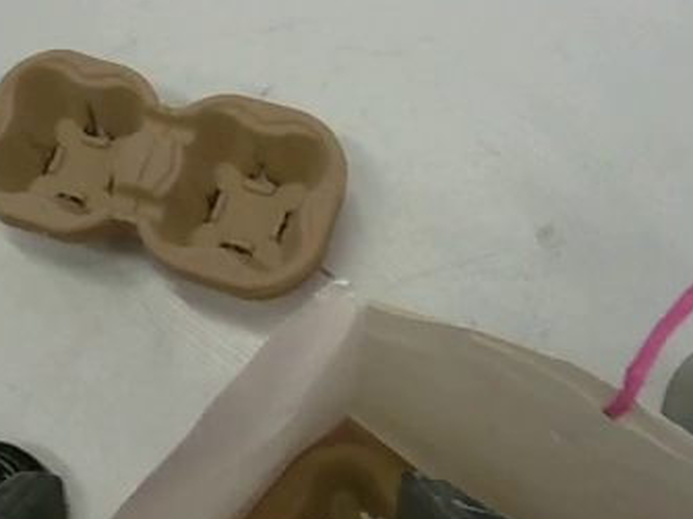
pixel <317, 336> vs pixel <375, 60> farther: Pixel <375, 60>.
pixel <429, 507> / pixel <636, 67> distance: 0.462 metres.
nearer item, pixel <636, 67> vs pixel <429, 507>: Pixel <429, 507>.
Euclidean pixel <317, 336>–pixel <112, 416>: 0.290 metres.
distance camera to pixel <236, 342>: 0.475 metres.
